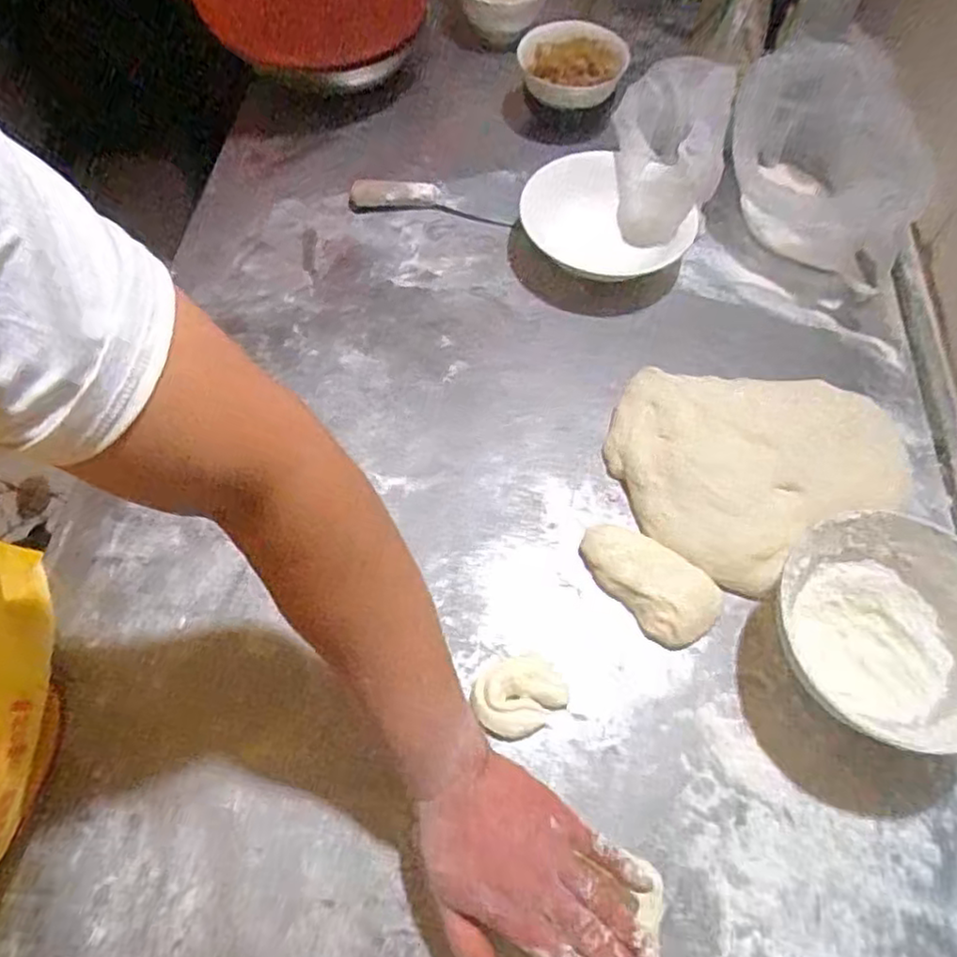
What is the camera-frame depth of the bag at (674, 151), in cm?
72.5
